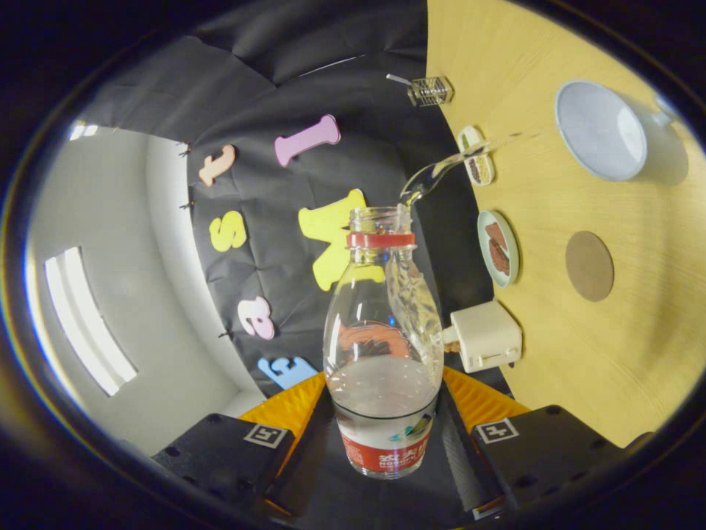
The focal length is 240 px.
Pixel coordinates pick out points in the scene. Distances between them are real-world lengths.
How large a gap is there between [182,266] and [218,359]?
29.89 inches

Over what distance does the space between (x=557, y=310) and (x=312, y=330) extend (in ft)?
3.046

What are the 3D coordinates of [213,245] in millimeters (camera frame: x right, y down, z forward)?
(-739, -123, 1121)

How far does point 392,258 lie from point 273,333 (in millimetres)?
1156

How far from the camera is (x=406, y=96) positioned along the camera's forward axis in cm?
66.5

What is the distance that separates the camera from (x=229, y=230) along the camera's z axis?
3.493 ft

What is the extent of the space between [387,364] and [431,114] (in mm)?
906

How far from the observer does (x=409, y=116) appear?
2.256 ft

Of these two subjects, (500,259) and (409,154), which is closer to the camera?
(500,259)

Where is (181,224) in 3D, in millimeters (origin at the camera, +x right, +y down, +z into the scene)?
(-1076, -293, 1201)

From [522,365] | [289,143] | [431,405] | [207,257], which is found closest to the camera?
[431,405]

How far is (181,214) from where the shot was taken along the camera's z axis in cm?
119.0

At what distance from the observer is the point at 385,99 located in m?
0.691

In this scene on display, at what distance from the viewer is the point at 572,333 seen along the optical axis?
0.238 metres

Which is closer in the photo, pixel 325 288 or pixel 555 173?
pixel 555 173

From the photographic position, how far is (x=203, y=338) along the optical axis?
1366 mm

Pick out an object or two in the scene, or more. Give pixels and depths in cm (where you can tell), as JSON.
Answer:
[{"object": "pale blue cup", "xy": [601, 131]}, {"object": "white box", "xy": [488, 336], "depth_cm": 48.2}, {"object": "round brown coaster", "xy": [588, 266]}, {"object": "wooden table", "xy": [638, 346]}, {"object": "clear plastic bottle", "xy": [382, 346]}, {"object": "small oval dish", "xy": [477, 163], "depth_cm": 50.4}]

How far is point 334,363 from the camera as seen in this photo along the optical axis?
0.338 ft
